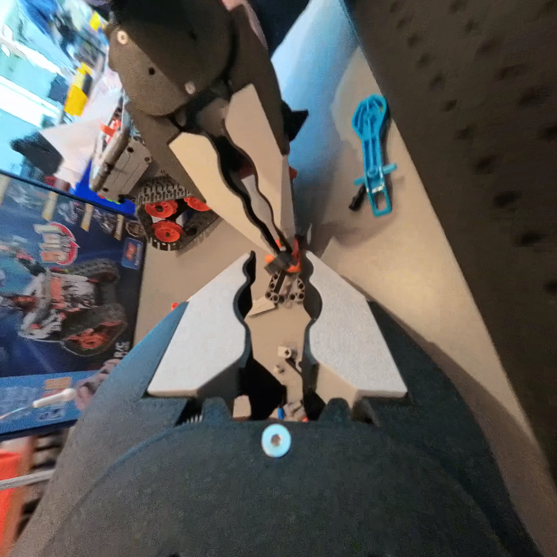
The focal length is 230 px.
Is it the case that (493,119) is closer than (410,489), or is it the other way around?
(410,489)

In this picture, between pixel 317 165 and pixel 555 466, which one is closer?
pixel 555 466

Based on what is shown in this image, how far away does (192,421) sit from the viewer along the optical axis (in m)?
0.06

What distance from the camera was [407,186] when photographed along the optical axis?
0.16 m

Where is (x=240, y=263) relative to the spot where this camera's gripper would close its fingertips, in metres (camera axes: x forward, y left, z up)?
(-0.032, 0.020, -0.008)

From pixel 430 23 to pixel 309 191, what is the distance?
0.409 ft

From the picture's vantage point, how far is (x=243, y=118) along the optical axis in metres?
0.14

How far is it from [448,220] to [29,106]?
24.123ft

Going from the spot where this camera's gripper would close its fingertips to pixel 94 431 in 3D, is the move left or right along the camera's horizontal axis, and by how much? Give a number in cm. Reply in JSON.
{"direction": "left", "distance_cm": 4.3}

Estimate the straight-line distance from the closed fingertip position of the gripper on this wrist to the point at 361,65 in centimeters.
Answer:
19.0

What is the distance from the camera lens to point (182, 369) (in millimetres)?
68

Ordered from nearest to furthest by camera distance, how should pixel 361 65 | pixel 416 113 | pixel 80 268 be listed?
pixel 416 113
pixel 361 65
pixel 80 268

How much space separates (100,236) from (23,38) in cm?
715.9

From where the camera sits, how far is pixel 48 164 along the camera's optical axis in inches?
98.75

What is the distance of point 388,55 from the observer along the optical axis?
6.57 inches

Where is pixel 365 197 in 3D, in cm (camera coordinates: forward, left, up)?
(17.5, -6.5, 6.1)

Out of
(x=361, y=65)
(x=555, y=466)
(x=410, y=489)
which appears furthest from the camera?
(x=361, y=65)

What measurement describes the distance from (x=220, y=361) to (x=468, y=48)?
208mm

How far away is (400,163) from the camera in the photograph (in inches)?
6.44

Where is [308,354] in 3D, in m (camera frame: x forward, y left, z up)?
(0.072, -0.009, -0.024)

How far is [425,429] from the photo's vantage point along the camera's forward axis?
2.14 inches

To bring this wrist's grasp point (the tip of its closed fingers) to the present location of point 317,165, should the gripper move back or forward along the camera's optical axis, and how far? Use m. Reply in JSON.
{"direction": "forward", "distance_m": 0.059}

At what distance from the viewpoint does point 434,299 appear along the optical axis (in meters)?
0.14

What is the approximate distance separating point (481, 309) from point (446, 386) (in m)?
0.08

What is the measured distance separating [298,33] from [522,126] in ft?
0.93

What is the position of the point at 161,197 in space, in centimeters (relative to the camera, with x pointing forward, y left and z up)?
(25.5, 12.8, 8.8)

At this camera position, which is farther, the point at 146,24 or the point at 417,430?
the point at 146,24
